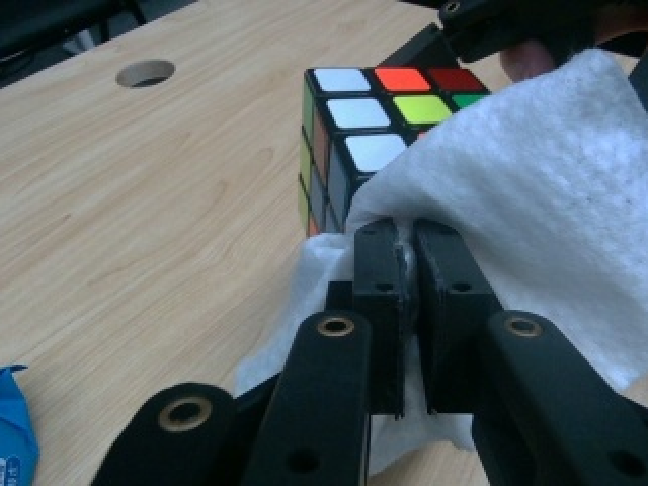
Query: I want to know how far the white wipe at pixel (561, 223) is from the camera. Answer in a sentence.
Result: The white wipe at pixel (561, 223) appears at a camera distance of 2.9 inches.
Query: From where the camera sits, does the point at (294, 177) lie nearer than the point at (452, 452)? (yes/no)
Result: No
Query: The point at (262, 296) or the point at (160, 173), which one's closer? Answer in a sentence.
Result: Between the point at (160, 173) and the point at (262, 296), the one more in the foreground is the point at (262, 296).
Query: depth of the point at (412, 112)
Answer in a sentence.
Result: From the lens, the point at (412, 112) is about 4.7 inches away.
Query: Which is farther away in this picture, the point at (3, 114) or the point at (345, 179)? Answer in a sentence.
Result: Between the point at (3, 114) and the point at (345, 179), the more distant from the lens is the point at (3, 114).
